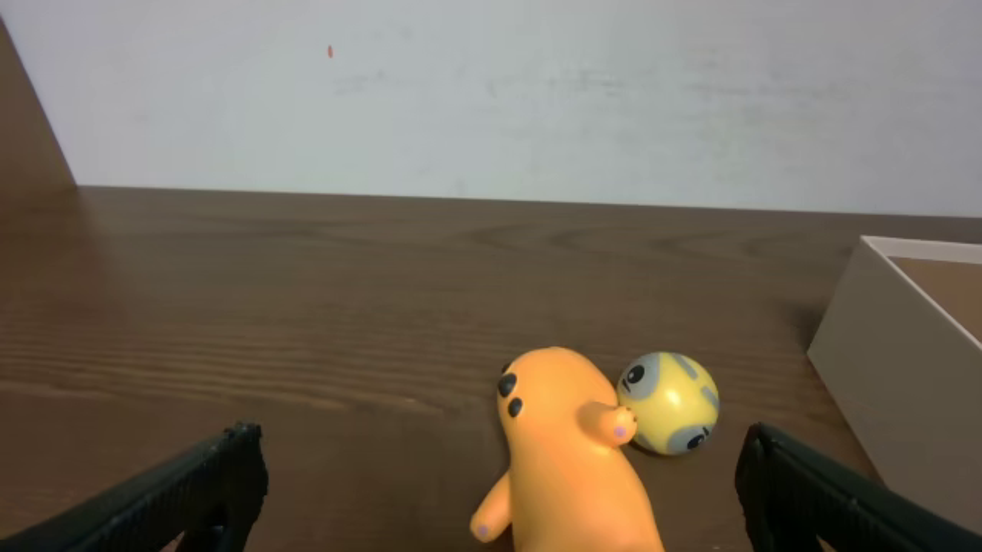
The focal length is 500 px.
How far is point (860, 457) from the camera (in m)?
0.30
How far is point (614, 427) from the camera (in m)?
0.21
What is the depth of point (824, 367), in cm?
35.1
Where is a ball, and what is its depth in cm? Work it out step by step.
Position in the image: (666, 385)
Edges: (652, 353), (689, 449)
Apparent size = sqrt((689 - 652)**2 + (449 - 353)**2) = 103 px
Real size ~ 5.5 cm
Distance = focal length * real size / apparent size = 500 * 5.5 / 103 = 26.7 cm
